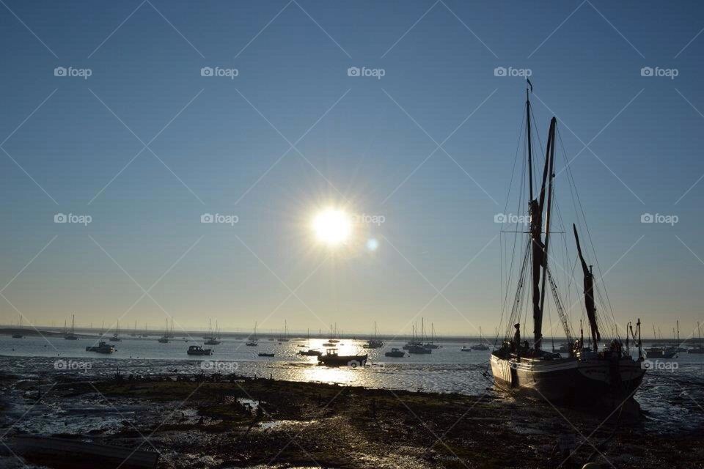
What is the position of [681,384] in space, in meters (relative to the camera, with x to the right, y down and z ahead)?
(43.78, 19.92, 68.06)

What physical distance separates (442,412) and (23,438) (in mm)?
26087

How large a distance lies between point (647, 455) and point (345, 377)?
5496 centimetres

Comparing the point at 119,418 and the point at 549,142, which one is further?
the point at 549,142

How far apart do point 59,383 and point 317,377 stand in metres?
33.3

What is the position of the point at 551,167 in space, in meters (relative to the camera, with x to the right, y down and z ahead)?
(19.74, -6.65, 50.81)

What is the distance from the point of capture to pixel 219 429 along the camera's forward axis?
2898 cm

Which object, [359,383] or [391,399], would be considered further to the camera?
[359,383]

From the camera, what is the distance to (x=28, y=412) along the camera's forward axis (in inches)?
1401

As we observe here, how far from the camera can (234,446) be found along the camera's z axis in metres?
24.8

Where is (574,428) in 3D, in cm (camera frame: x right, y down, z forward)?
(1391, 1212, 3203)

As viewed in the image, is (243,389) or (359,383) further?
(359,383)

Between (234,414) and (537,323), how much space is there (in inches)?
1263

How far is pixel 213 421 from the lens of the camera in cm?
3158

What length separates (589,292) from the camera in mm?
45688

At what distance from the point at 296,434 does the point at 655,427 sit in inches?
953

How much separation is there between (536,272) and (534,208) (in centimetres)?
667

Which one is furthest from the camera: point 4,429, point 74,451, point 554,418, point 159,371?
point 159,371

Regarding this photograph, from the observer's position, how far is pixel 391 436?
28.5 meters

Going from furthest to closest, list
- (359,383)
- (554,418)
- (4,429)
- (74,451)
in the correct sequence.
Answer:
(359,383) → (554,418) → (4,429) → (74,451)

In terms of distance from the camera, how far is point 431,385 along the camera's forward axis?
210 feet

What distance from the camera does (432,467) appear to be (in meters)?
21.8

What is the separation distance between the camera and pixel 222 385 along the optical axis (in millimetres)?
51906
